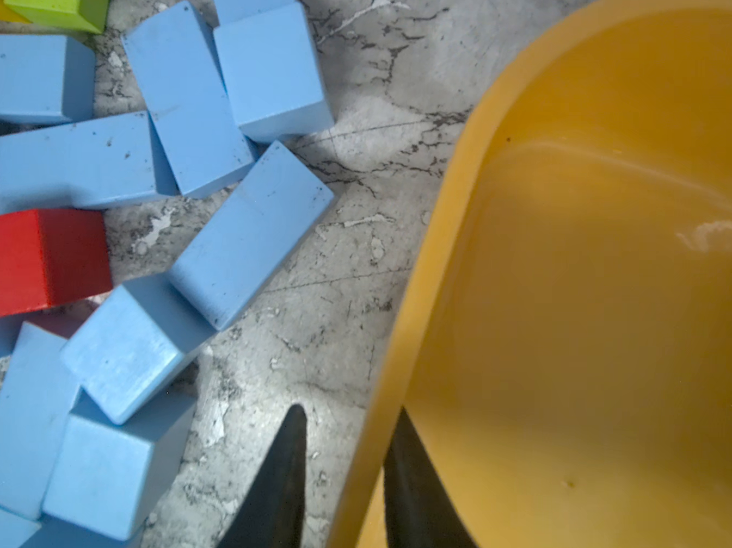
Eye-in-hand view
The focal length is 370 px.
[request] Is the blue cube at x=271, y=210 within 3 cm of the gripper's line of approach? Yes or no?
[reply] no
[request] Is the yellow bin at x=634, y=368 within 5 cm of the gripper's line of approach? Yes or no?
[reply] no
[request] How far forward, along the gripper's axis, is the blue cube at x=271, y=210 from the tips of the jaws in cm? No need to be exact. Answer in a sentence.
[reply] The along-axis distance from the fingertips to the blue cube at x=271, y=210 works out to 5 cm.
